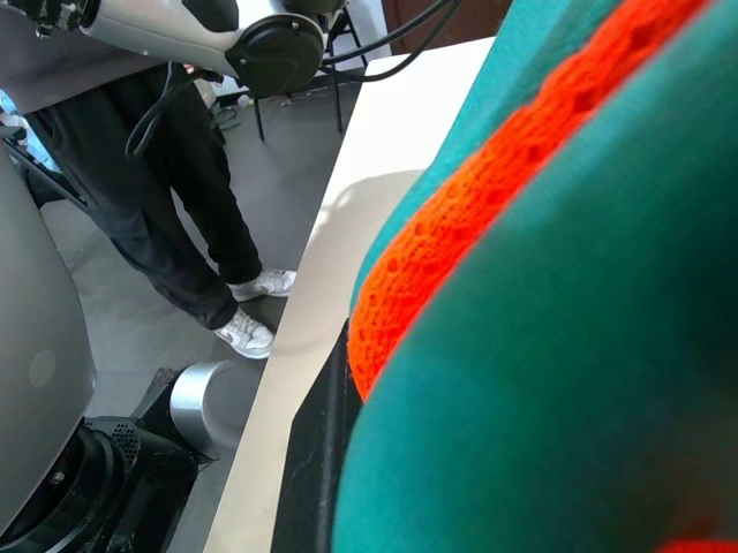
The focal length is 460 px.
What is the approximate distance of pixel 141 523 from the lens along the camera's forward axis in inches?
12.20

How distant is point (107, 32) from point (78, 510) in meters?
0.29

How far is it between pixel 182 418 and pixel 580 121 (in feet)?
1.33

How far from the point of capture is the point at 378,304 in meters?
0.07

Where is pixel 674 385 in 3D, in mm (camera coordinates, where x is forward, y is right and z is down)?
(62, 43, 15)

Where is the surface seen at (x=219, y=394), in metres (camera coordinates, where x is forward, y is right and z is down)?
(0.404, -0.127, 0.106)

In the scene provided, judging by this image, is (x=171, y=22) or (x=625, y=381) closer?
(x=625, y=381)

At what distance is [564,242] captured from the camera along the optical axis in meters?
0.06

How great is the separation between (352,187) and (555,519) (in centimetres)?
38.1

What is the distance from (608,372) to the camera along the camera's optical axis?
2.39 inches

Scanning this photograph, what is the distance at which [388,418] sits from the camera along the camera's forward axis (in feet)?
0.20

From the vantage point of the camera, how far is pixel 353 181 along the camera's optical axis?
0.43 m

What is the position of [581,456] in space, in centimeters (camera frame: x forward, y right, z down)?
(6.2, 3.0, 2.5)

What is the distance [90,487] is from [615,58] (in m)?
0.34

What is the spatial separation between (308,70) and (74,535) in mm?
347

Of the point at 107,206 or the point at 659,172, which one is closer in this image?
the point at 659,172

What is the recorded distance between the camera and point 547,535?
61mm

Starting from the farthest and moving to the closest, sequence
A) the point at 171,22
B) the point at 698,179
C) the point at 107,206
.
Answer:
the point at 107,206 → the point at 171,22 → the point at 698,179

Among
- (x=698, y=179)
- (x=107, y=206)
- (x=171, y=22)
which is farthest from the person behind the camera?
(x=107, y=206)

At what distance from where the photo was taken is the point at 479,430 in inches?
2.28

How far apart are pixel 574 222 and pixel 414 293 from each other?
0.072ft

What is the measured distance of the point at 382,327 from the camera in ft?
0.21
